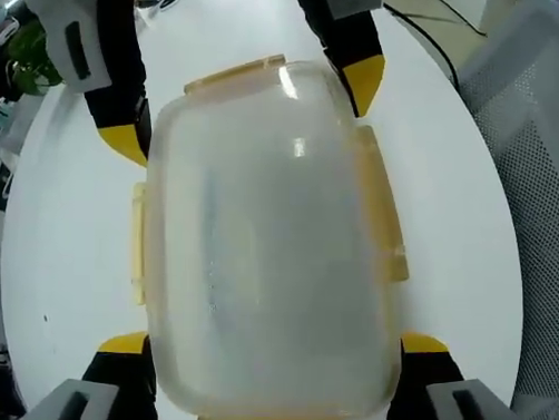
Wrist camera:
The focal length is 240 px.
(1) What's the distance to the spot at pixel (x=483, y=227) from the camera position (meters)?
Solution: Approximately 0.126 m.
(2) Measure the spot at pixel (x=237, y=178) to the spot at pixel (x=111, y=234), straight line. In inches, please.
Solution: The distance is about 7.1 in.
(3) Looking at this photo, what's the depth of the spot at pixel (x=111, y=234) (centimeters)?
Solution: It's about 20.7 cm away.
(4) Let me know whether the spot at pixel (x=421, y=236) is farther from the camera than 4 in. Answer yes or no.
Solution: yes
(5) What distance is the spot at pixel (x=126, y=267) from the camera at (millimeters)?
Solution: Close to 191 mm.
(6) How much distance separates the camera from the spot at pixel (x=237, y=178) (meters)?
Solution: Roughly 0.128 m from the viewpoint.
